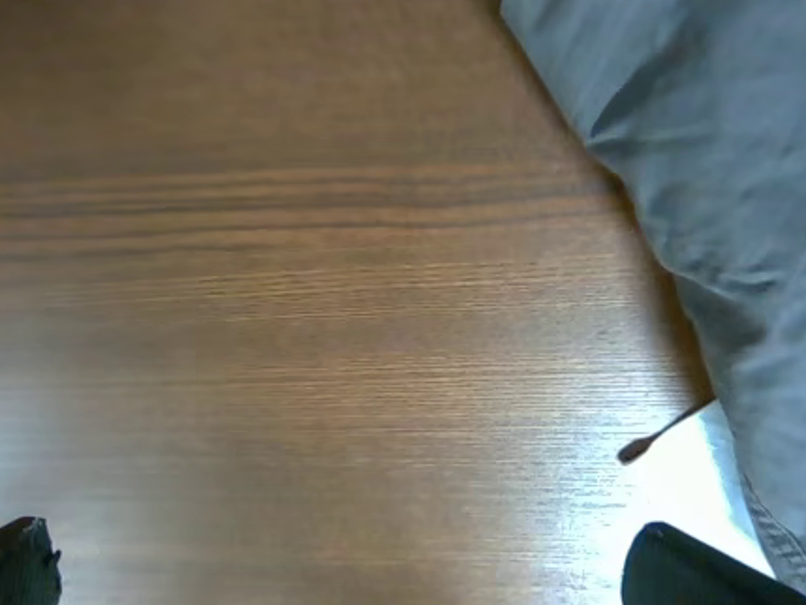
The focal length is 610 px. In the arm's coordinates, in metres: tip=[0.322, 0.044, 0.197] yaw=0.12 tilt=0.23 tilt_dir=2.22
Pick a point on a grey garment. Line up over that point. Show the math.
Grey garment: at (756, 102)
Going straight down, the gripper lands at: (391, 303)
Error right in the image: about 0.125 m
Error up in the image: about 0.086 m
Image right, in the arm's axes = (cos(yaw), sin(yaw)) = (cos(0.12), sin(0.12)) = (0.993, 0.120)
Image up, in the arm's axes = (-sin(yaw), cos(yaw)) = (-0.120, 0.993)
Move = error right * image right + error up * image up = 0.125 * (0.993, 0.120) + 0.086 * (-0.120, 0.993) = (0.114, 0.100) m
New position = tip + move = (0.322, 0.044) + (0.114, 0.100) = (0.436, 0.144) m
Length of the move = sqrt(0.114^2 + 0.100^2) = 0.152 m
Lined up to begin with (within 0.02 m)? 0.152 >= 0.02, so no
